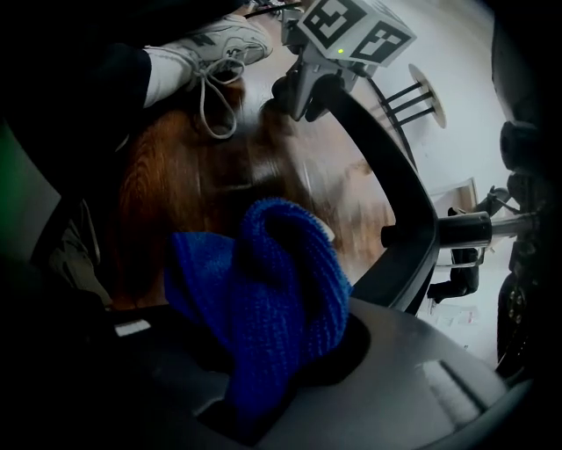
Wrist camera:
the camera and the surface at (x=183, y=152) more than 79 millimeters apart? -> Yes
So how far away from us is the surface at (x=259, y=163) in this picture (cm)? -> 18.0
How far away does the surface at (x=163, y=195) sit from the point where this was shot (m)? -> 0.116
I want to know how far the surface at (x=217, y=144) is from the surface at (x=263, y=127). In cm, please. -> 8.6
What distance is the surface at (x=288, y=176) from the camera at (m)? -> 0.204
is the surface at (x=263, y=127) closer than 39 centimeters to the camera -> Yes
